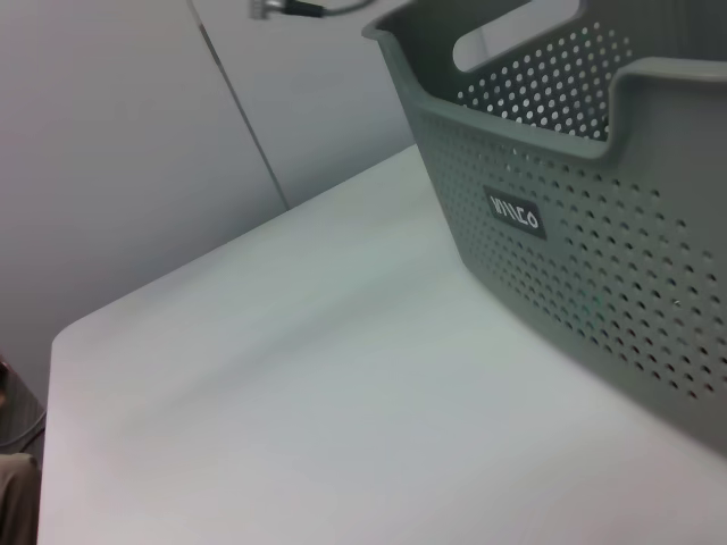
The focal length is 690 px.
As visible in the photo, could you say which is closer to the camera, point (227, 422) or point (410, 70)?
point (410, 70)

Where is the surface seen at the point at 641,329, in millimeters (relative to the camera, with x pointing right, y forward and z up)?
(126, 322, -25)

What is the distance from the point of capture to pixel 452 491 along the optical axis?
1.218 feet

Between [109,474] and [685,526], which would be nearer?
[685,526]

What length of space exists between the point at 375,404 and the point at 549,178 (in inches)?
8.00

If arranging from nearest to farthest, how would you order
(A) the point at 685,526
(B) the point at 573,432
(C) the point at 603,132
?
1. (A) the point at 685,526
2. (B) the point at 573,432
3. (C) the point at 603,132

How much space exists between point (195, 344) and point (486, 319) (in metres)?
0.275

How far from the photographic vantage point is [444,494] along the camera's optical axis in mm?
371

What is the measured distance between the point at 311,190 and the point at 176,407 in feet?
1.357

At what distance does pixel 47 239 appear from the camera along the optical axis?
823 mm

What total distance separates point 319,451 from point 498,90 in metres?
0.308

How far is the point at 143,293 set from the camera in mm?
768

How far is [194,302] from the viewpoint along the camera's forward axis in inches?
27.40

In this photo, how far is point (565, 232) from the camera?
33.5cm

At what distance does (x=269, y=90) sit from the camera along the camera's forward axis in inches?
32.45

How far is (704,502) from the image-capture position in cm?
31.2

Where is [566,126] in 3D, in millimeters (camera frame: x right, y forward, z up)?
(162, 574, 124)

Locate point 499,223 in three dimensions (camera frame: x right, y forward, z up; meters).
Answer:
(0.076, 0.404, 0.031)

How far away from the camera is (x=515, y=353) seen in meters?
0.445

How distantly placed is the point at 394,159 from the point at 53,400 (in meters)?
0.449

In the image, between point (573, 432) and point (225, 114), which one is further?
point (225, 114)

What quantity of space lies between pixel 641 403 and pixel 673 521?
69 mm

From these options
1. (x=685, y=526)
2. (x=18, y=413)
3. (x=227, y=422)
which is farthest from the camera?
(x=18, y=413)
